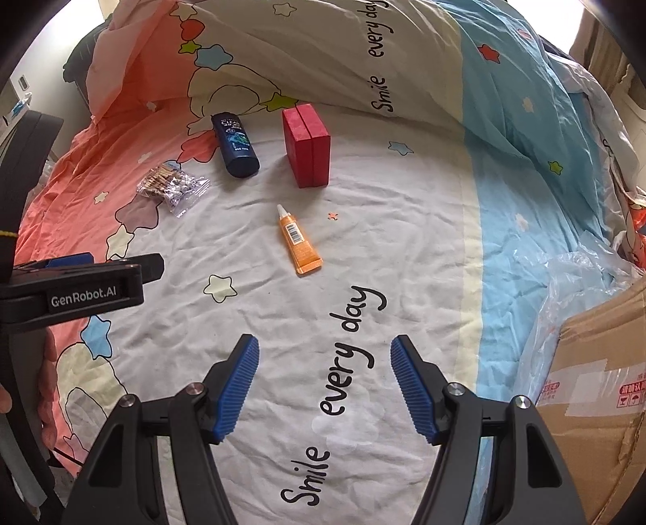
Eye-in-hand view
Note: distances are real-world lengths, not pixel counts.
[request] The spot at pixel (335, 423) from the spot at pixel (190, 106), distance?
[reply] 540 mm
[request] Find the distance between the spot at pixel (335, 423) and the camera.
[reply] 176 mm
[request] is the spot at pixel (234, 135) further away than 100 mm from cam
Answer yes or no.
[reply] yes
